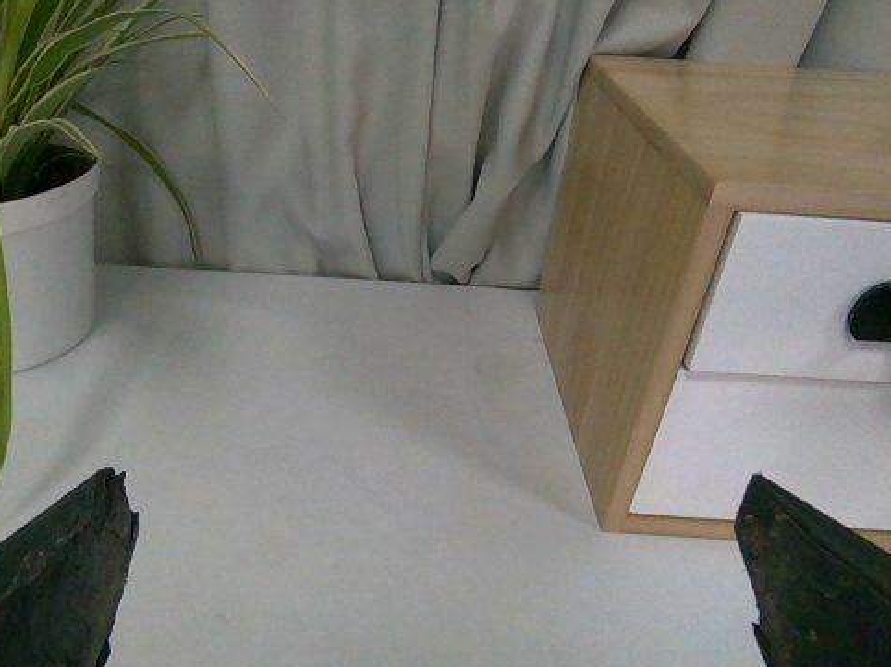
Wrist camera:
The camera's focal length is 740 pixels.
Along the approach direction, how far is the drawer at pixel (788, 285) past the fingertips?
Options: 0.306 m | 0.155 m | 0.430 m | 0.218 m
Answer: 0.218 m
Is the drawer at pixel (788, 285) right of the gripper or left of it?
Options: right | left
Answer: right
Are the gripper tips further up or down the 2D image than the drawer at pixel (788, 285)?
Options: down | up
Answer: down
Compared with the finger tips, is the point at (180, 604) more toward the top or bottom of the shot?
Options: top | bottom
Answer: bottom
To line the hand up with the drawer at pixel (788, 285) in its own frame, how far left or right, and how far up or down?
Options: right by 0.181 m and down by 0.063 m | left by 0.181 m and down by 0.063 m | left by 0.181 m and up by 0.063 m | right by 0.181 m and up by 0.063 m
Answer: right by 0.181 m and down by 0.063 m
